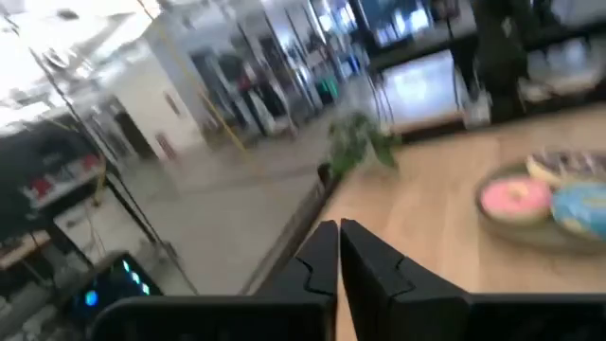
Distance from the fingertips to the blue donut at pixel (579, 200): 0.397 metres.
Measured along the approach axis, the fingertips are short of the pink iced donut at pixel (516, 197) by 0.281 metres.
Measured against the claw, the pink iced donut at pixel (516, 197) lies right.
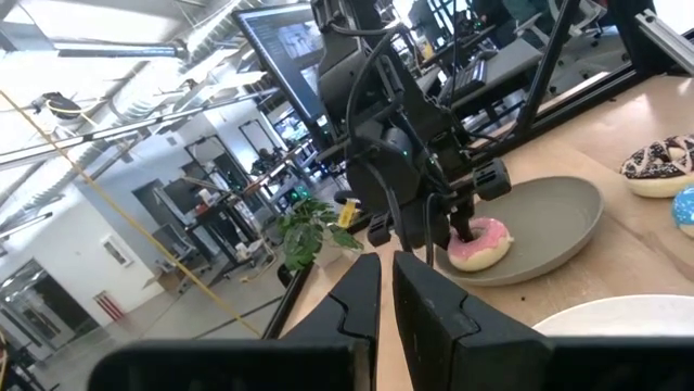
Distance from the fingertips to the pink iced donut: 0.323 metres.
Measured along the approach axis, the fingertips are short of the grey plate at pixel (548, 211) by 0.298 metres.
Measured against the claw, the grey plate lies right.
